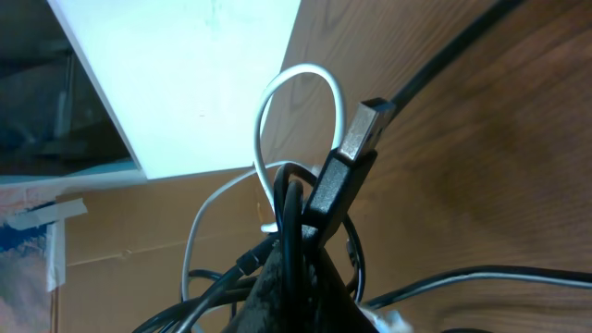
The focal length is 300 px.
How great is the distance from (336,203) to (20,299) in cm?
107.5

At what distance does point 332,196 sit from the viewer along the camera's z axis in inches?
3.75

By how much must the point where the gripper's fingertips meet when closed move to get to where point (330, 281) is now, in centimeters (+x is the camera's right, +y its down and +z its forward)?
(0.9, -0.8, -2.6)

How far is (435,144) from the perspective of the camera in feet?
0.854

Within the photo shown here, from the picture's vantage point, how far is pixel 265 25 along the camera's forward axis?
520 mm

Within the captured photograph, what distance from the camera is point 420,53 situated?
263mm

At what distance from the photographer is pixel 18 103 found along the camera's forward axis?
967mm

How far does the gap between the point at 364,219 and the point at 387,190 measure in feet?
0.225

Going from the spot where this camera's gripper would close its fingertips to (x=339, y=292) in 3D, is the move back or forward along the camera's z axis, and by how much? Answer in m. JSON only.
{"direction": "back", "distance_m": 0.031}

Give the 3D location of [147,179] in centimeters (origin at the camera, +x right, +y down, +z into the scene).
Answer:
(-48.3, 4.9, 99.1)

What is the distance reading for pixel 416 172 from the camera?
0.936 ft

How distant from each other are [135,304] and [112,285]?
0.088m

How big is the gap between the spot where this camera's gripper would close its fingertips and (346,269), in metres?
0.386

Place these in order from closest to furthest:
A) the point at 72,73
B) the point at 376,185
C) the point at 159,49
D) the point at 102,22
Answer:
the point at 376,185 → the point at 102,22 → the point at 159,49 → the point at 72,73

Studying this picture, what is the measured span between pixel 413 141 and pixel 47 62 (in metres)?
1.278

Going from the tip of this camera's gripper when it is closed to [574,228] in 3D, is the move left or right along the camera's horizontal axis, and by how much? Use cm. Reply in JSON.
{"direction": "right", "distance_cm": 16.1}

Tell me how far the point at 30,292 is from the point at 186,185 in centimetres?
49.1

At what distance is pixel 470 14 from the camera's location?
0.702 ft

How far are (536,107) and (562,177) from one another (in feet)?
0.143

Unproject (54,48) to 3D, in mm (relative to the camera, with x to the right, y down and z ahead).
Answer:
(-862, -420, 1071)

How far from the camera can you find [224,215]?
1.006 meters

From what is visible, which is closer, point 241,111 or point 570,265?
point 570,265

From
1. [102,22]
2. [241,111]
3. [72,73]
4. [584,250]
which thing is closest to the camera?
[584,250]

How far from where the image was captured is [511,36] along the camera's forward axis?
0.621ft

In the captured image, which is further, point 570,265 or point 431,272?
point 431,272

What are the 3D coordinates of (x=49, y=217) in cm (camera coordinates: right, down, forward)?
(-72.1, 15.6, 87.9)

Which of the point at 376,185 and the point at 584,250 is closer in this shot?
the point at 584,250
